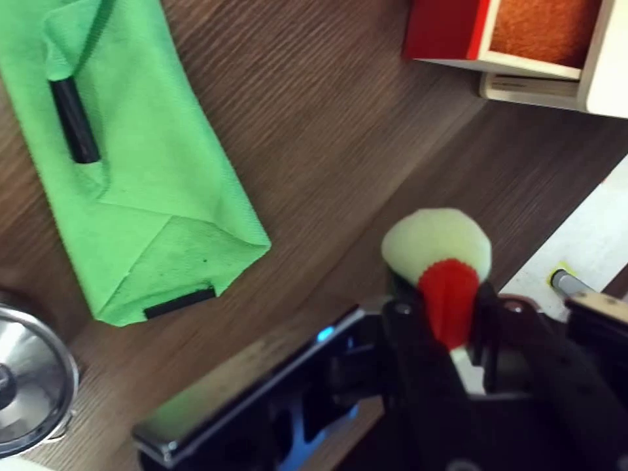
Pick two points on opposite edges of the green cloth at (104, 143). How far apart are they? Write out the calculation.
Real size ≈ 10.0 cm
Edge pixels: (37, 171), (200, 105)
Size in pixels = √((200 - 37)² + (171 - 105)²) = 176 px
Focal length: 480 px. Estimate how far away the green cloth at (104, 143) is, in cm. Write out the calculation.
Depth = focal length · real size / size in pixels = 480 · 10.0 / 176 = 27.3 cm
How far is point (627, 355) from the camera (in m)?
0.11
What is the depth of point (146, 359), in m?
0.35
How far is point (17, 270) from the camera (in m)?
0.30
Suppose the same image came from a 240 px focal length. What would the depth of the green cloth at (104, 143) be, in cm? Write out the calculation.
Depth = focal length · real size / size in pixels = 240 · 10.0 / 176 = 13.6 cm
